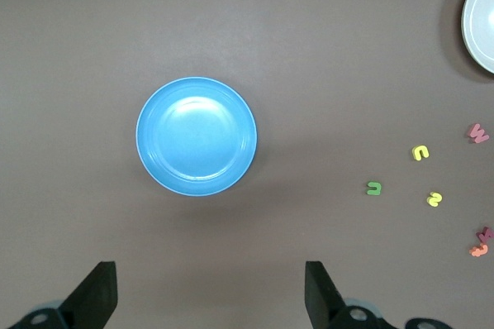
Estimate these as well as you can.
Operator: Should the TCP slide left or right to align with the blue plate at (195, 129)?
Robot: left
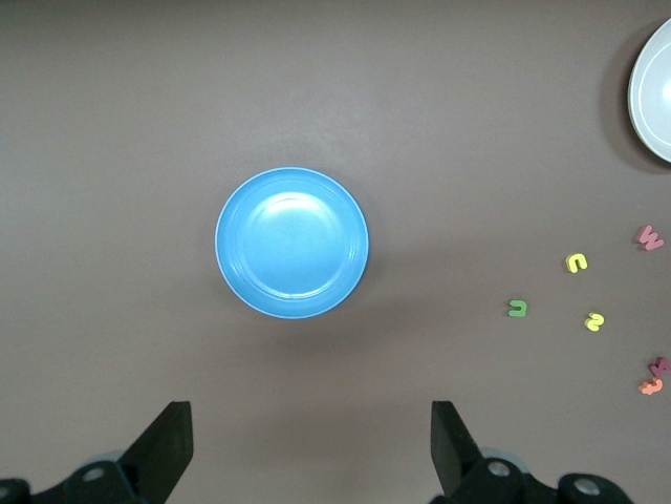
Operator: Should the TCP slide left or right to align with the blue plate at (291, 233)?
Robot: left
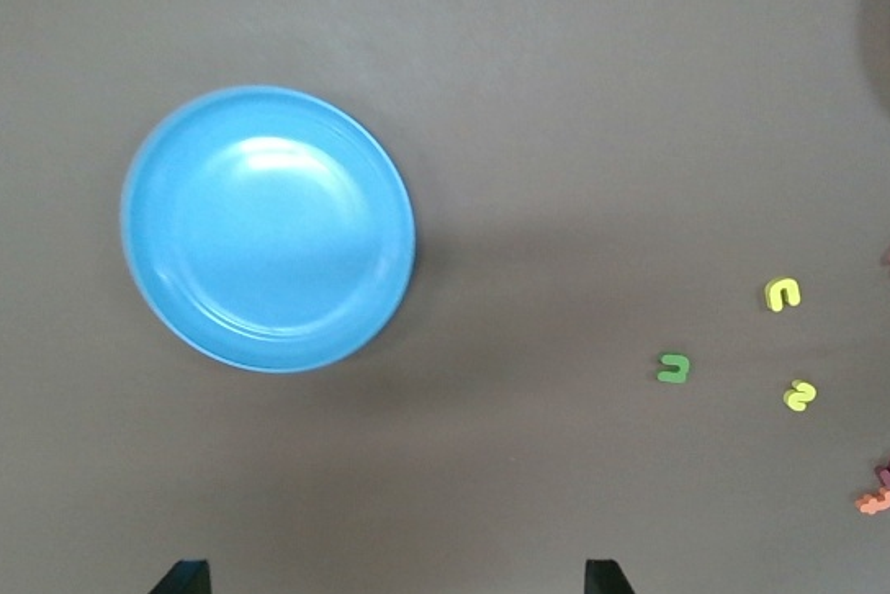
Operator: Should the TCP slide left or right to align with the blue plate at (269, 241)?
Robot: left
